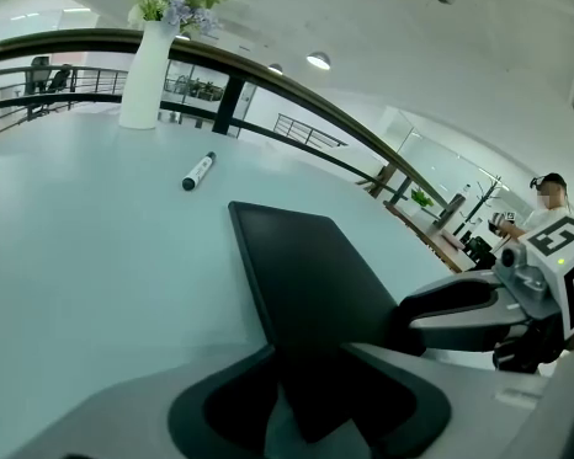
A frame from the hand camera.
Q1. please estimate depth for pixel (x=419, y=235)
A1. The z-distance from the camera to pixel (x=419, y=235) is 86.3 centimetres.

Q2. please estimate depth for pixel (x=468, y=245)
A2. The z-distance from the camera to pixel (x=468, y=245) is 368.2 centimetres.

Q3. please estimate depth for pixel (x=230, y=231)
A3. The z-distance from the camera to pixel (x=230, y=231) is 17.4 centimetres.

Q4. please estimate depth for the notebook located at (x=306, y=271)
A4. The z-distance from the camera to the notebook located at (x=306, y=271) is 14.2 centimetres.

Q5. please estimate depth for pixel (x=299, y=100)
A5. The z-distance from the camera to pixel (x=299, y=100) is 73.8 centimetres.

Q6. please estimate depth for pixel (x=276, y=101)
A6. The z-distance from the camera to pixel (x=276, y=101) is 576.9 centimetres.

